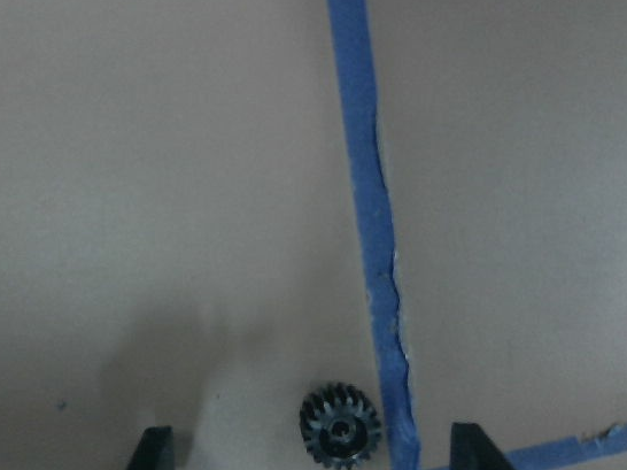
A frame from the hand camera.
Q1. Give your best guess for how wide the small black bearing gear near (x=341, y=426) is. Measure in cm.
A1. 2.2 cm.

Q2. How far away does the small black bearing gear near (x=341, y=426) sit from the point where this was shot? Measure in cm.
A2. 15.1 cm.

